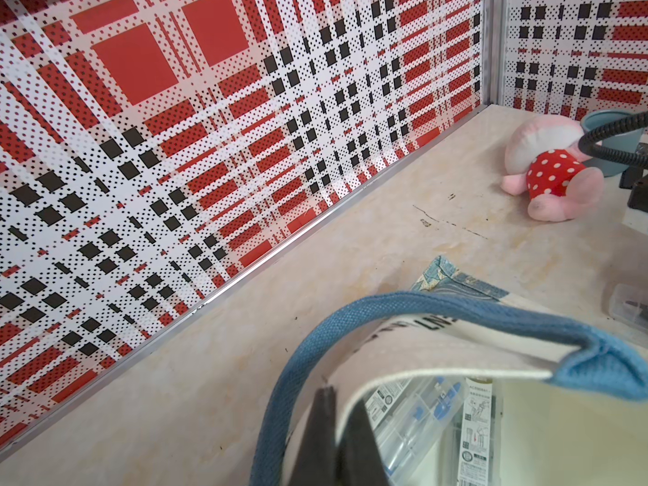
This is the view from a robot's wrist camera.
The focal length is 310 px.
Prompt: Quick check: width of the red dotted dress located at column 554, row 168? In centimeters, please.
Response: 6.0 centimeters

